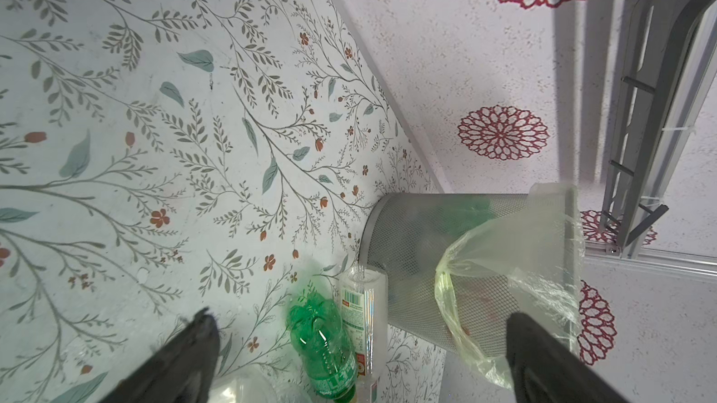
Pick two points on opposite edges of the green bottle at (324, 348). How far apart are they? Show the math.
True size: about 5.7 cm
Endpoints: (301, 358), (349, 339)
Size in the image = sqrt((349 - 301)^2 + (358 - 339)^2) = 52 px
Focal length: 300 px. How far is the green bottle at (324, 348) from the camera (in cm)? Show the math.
Depth = focal length * true size / size in the image = 300 * 5.7 / 52 = 32.9 cm
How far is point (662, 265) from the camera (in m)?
0.749
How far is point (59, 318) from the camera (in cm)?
20.3
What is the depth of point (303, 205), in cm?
38.9
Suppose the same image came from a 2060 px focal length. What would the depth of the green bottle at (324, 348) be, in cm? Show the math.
Depth = focal length * true size / size in the image = 2060 * 5.7 / 52 = 225.8 cm
